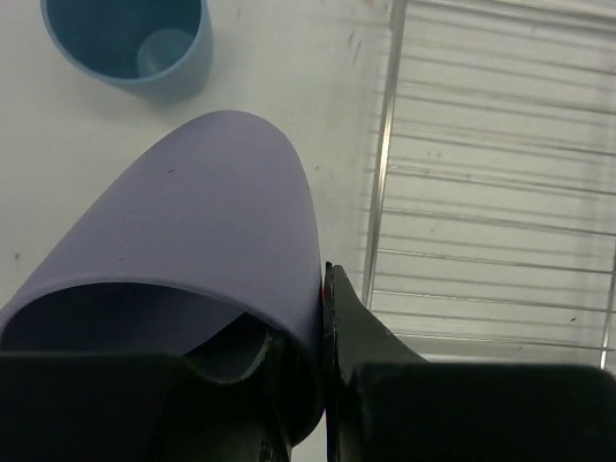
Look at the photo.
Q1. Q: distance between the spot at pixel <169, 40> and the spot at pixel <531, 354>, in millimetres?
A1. 372

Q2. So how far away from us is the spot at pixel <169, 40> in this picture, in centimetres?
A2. 32

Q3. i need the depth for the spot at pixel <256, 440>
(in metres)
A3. 0.07

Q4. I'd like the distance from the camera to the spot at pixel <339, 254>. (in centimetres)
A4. 34

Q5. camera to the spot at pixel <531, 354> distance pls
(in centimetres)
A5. 36

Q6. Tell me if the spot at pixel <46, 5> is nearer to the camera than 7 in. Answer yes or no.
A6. no

